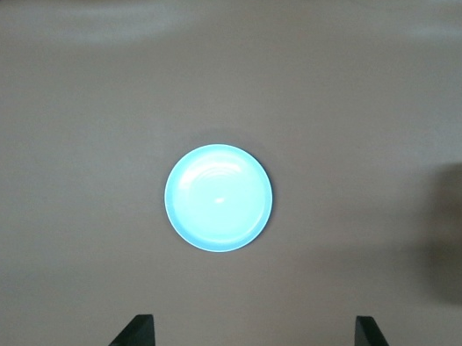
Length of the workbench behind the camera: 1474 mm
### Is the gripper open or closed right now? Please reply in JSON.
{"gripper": "open"}

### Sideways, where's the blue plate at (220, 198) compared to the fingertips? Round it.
3in left.

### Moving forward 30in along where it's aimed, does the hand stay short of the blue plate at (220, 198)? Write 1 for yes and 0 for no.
0

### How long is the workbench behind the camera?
The workbench behind the camera is 1474 mm long.

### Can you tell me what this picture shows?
A round, glossy, pale blue disc that looks like a small plate sits on a plain grey-brown surface, with two dark gripper fingertips showing at the bottom edge.

